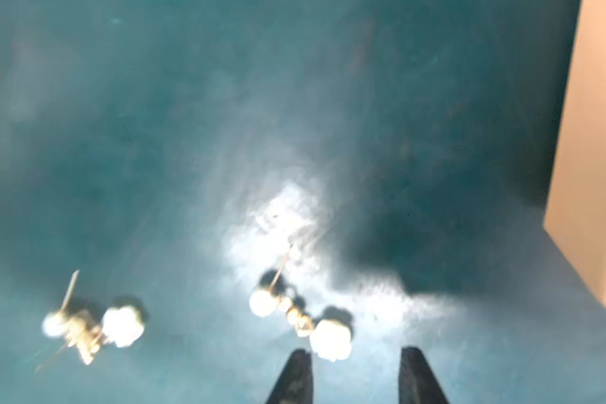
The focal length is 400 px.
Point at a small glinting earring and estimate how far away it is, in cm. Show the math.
Pixel: (67, 324)
Edges: (62, 304), (127, 346)
Span in the image = √((127 - 62)² + (346 - 304)²) = 77 px
Real span ≈ 2.6 cm
Depth = focal length × real span / span in the image = 400 × 2.6 / 77 = 13.5 cm
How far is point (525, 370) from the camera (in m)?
0.118
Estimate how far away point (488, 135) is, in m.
0.104
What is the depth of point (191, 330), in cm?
13.0
